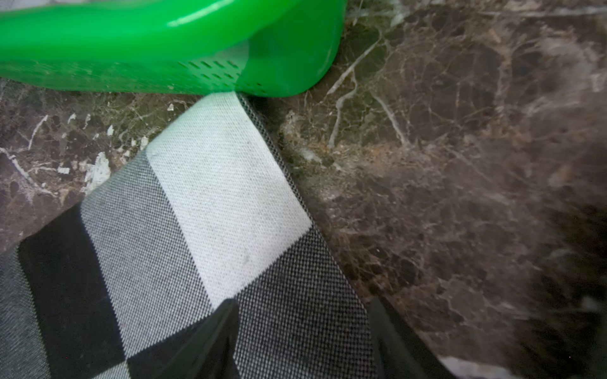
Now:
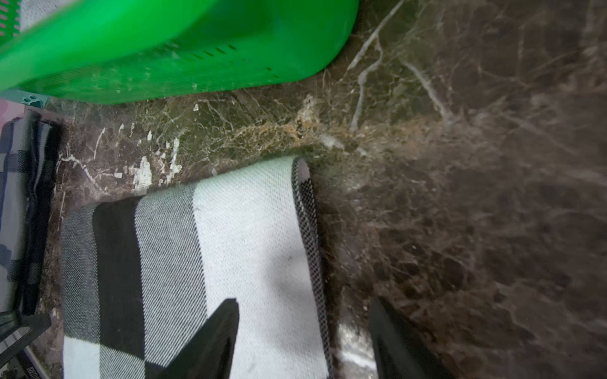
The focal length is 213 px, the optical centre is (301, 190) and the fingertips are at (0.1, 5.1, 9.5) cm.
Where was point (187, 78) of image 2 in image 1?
[171, 79]
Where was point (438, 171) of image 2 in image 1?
[398, 187]
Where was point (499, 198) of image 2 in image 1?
[441, 211]
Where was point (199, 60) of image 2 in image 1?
[194, 68]
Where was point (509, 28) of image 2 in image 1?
[450, 83]
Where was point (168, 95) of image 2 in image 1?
[137, 90]
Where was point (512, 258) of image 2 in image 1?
[449, 258]
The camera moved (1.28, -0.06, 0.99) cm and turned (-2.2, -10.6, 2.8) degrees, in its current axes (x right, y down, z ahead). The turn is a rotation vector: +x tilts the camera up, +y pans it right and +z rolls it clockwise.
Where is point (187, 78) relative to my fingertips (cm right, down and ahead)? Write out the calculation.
Match in image 1: (171, 79)
Lens distortion: small
With the camera's turn undone = (171, 79) rotated by (2.2, 10.6, -2.8) degrees = (213, 84)
Disparity in x = 213 - 187 = 26 px
Pixels from centre = 213 - 301 = -88 px
Depth = (focal length * move right - pixels from centre * move ahead) / disparity = (213 * 1.28 - (-88) * 0.99) / 26 = (272.64 - (-87.12)) / 26 = 359.76 / 26 = 13.8 cm
Right of the camera ~ -7.4 cm
Down from the camera ~ -6.8 cm
From the fingertips = (right, down, depth) - fingertips = (-7.4, -6.8, 13.8) - (0.1, 5.1, 9.5) = (-7.5, -11.9, 4.3) cm
Between the fingers? no
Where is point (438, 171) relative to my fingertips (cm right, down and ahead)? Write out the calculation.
Match in image 1: (398, 187)
Lens distortion: small
With the camera's turn undone = (398, 187) rotated by (2.2, 10.6, -2.8) degrees = (450, 172)
Disparity in x = 450 - 438 = 12 px
Pixels from centre = 450 - 301 = 149 px
Depth = (focal length * move right - pixels from centre * move ahead) / disparity = (213 * 1.28 - 149 * 0.99) / 12 = (272.64 - 147.51) / 12 = 125.13 / 12 = 10.4 cm
Right of the camera = (x - centre x) * depth / focal length = (438 - 301) * 10.4 / 213 = 6.7 cm
Down from the camera = (y - centre y) * depth / focal length = (171 - 190) * 10.4 / 213 = -0.9 cm
From the fingertips = (right, down, depth) - fingertips = (6.7, -0.9, 10.4) - (0.1, 5.1, 9.5) = (6.6, -6.0, 0.9) cm
Between the fingers? no
